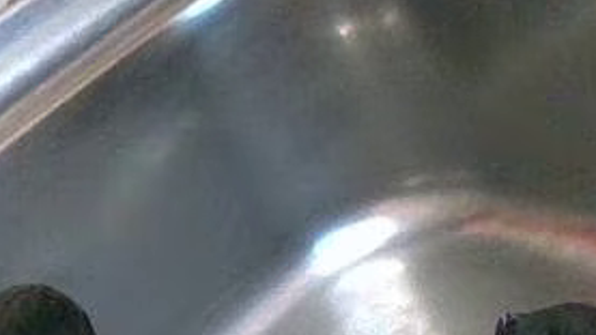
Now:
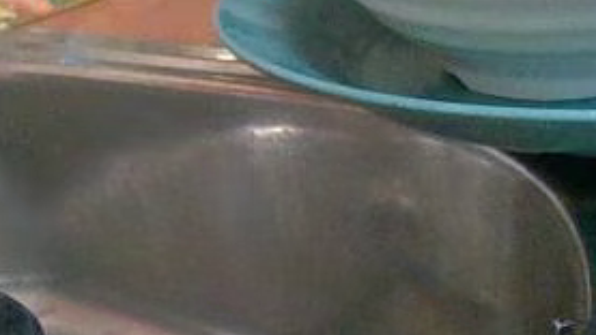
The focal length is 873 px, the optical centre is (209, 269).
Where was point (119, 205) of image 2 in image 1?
[580, 66]
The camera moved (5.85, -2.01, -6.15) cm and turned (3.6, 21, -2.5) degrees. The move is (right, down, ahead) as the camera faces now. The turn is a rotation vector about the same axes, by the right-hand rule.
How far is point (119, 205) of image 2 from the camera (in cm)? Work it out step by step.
In image 1: (580, 66)
Lens distortion: small
Without the rotation = (580, 66) rotated by (-3.6, -21, 2.5) degrees = (244, 146)
Disparity in x = 244 - 119 = 125 px
Pixels from centre = 244 - 209 = 35 px
Depth = (focal length * move right - pixels from centre * move ahead) / disparity = (873 * 5.85 - 35 * (-6.15)) / 125 = (5107.05 - (-215.25)) / 125 = 5322.3 / 125 = 42.6 cm
